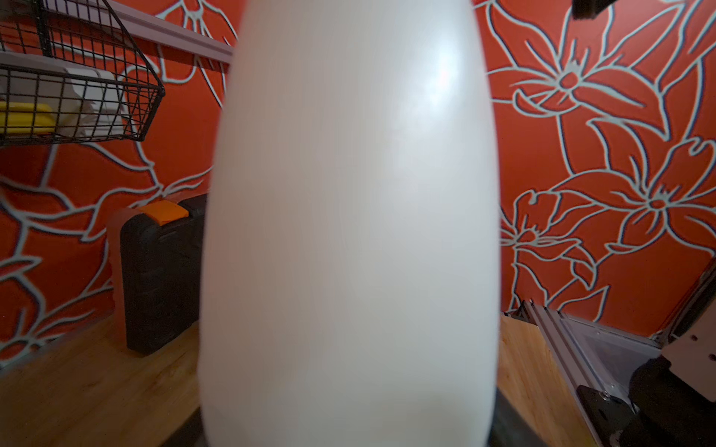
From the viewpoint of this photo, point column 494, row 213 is 6.1 centimeters away.
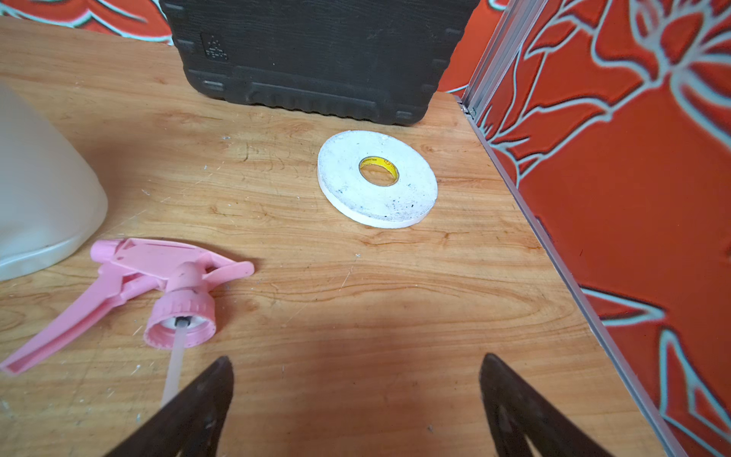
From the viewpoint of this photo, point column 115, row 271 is 14.6 centimeters away.
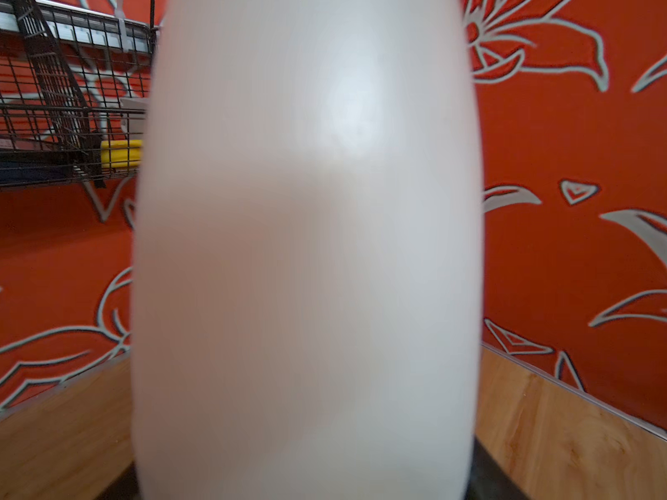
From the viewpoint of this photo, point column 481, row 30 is 44.4 centimeters away.
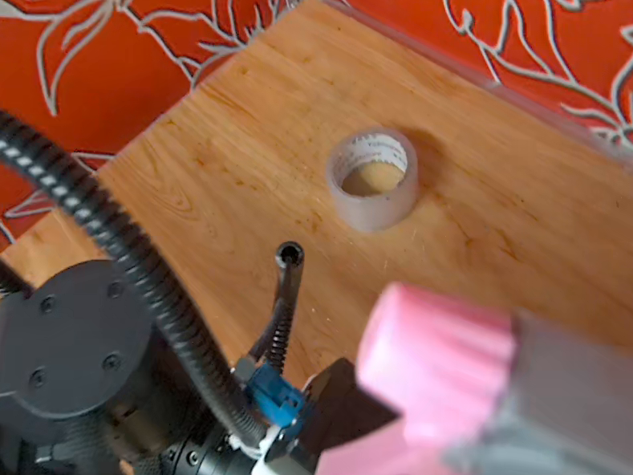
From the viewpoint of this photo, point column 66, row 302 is 18.8 centimeters away.
